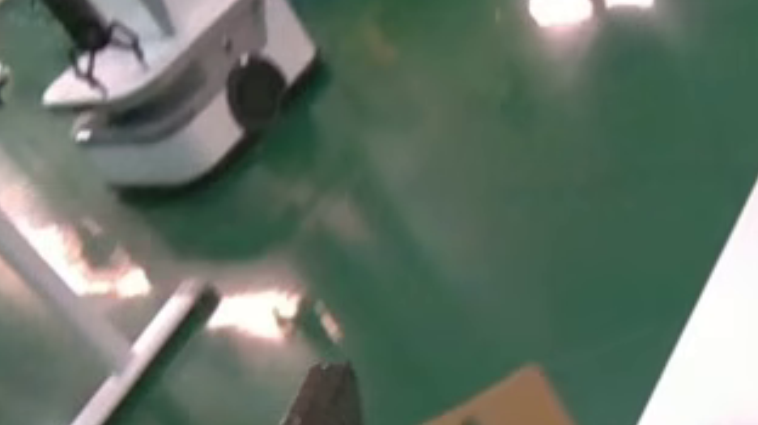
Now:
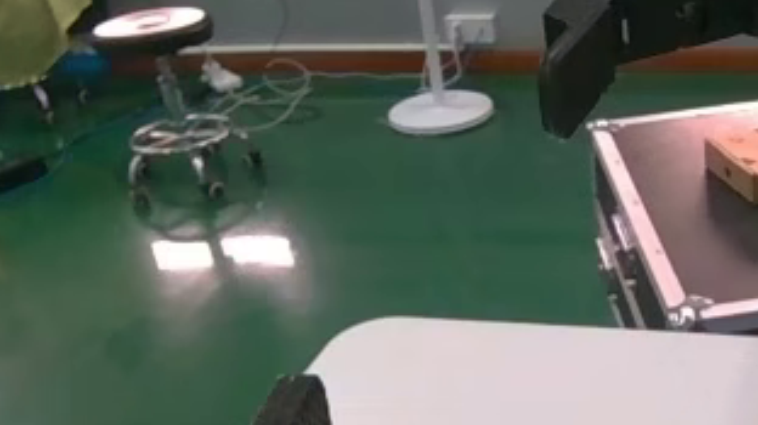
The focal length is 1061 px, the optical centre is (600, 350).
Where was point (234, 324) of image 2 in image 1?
[617, 64]
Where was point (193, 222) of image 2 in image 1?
out of view
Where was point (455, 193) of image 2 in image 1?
out of view
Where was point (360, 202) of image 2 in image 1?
out of view
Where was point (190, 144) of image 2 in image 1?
out of view
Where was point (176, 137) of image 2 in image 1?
out of view
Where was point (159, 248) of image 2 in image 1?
out of view
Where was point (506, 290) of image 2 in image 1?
out of view
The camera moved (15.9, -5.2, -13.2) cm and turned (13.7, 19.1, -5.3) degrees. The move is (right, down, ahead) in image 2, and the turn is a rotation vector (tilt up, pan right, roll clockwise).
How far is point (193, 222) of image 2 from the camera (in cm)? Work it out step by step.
In image 1: out of view, so can't triangulate
Depth by eye: about 305.7 cm
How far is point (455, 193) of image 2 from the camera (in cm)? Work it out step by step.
In image 1: out of view, so can't triangulate
Depth by eye: about 324.8 cm
